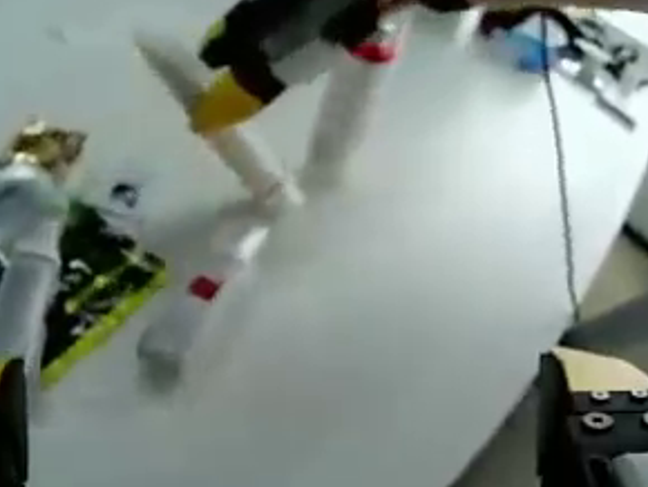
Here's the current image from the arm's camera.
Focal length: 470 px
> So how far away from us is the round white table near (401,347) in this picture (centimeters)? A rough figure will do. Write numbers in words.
thirty-one centimetres
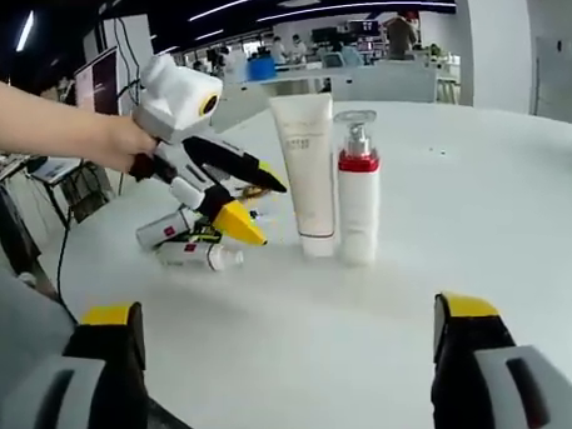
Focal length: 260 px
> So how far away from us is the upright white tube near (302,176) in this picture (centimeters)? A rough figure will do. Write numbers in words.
twenty-six centimetres
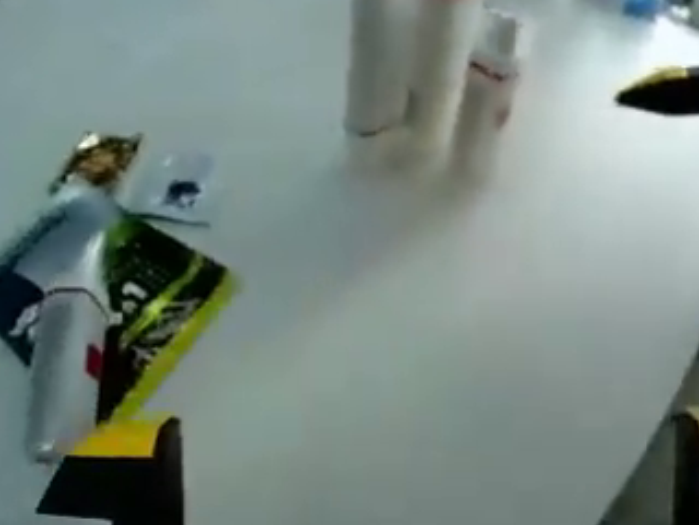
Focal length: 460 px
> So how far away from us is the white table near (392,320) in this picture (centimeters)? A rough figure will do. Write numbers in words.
twenty-three centimetres
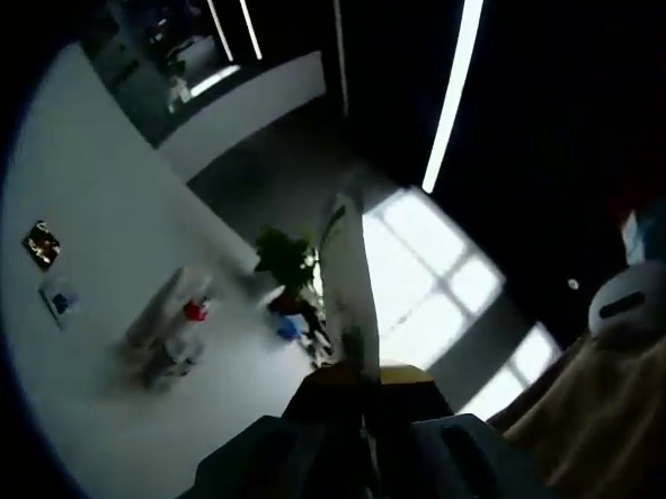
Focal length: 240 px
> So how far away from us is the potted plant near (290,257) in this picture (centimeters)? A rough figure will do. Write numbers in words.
one hundred seven centimetres
